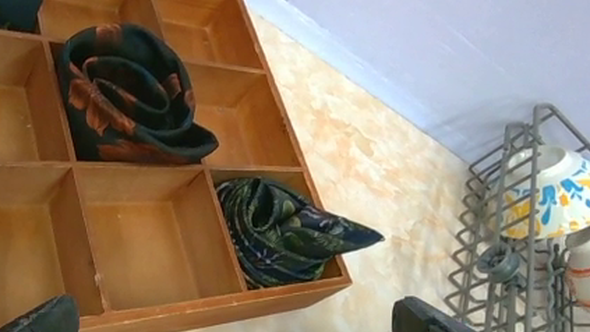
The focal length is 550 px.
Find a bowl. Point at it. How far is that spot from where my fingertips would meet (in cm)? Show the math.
Where the fingertips would meet: at (235, 311), depth ≈ 14.9 cm
Bowl: at (573, 197), depth ≈ 50.6 cm
Forward = object depth − fingertip depth = 50.6 − 14.9 = 35.7 cm
Right of the fingertips ≈ 32.0 cm
Down from the fingertips ≈ -6.0 cm
Distance = √(forward² + right² + down²) = √(35.7² + 32.0² + (-6.0)²) = 48.3 cm
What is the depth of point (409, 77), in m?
0.602
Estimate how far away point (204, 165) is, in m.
0.337
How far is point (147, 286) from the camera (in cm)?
33.1
